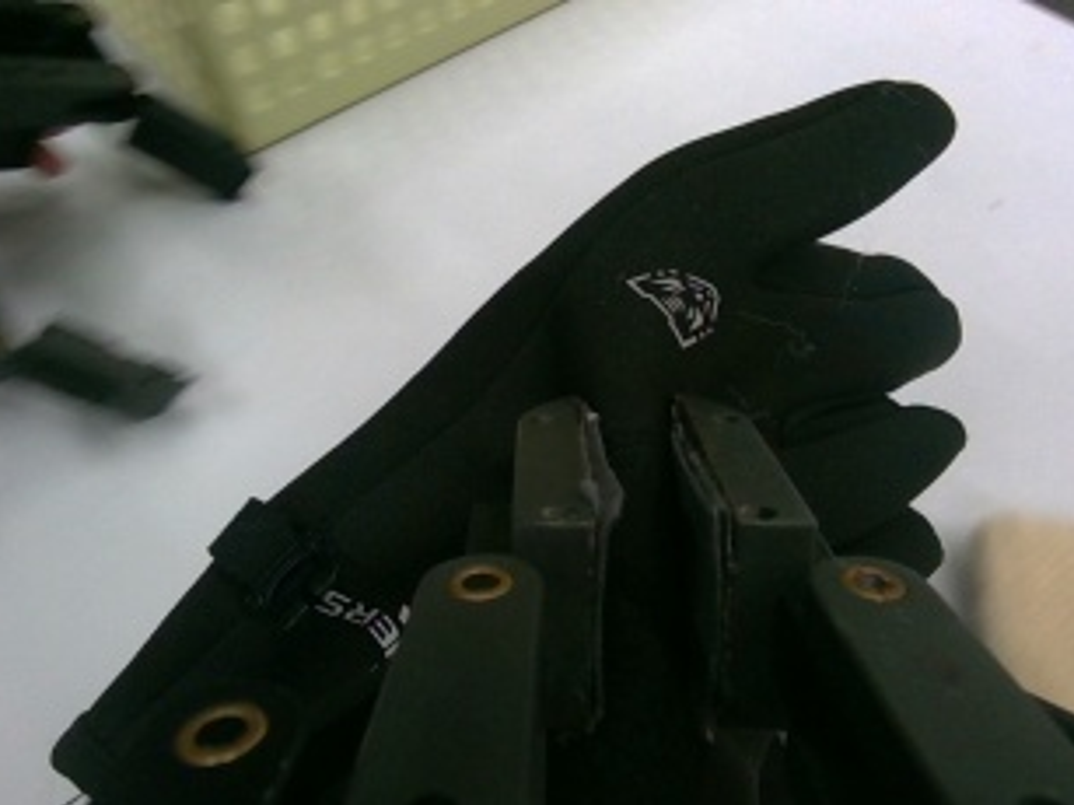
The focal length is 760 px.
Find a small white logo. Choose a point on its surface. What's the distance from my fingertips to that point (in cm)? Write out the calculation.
Where the fingertips would meet: at (622, 463), depth ≈ 11.2 cm
Small white logo: at (683, 295), depth ≈ 11.3 cm
Forward = object depth - fingertip depth = 11.3 - 11.2 = 0.1 cm
Right of the fingertips ≈ 0.9 cm
Down from the fingertips ≈ -2.5 cm
Distance = sqrt(forward^2 + right^2 + down^2) = sqrt(0.1^2 + 0.9^2 + (-2.5)^2) = 2.7 cm
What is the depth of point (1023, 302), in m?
0.258
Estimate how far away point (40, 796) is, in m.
0.177
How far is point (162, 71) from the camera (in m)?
0.293
